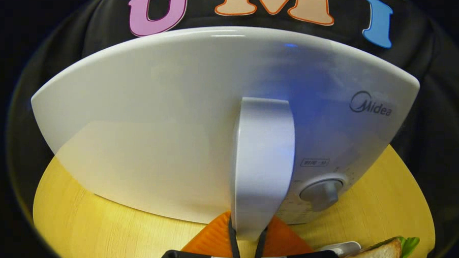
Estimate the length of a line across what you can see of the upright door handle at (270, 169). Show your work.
Physical size ≈ 2.0 cm
Endpoints: (234, 167), (292, 171)
Size in the image = sqrt((292 - 234)^2 + (171 - 167)^2) = 58 px
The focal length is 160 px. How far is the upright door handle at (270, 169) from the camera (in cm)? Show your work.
Distance = focal length * physical size / size in the image = 160 * 2.0 / 58 = 5.5 cm
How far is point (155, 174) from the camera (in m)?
0.109
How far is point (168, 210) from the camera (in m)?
0.165
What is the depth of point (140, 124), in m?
0.074
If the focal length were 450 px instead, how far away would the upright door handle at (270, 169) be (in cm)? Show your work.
Distance = focal length * physical size / size in the image = 450 * 2.0 / 58 = 15.5 cm
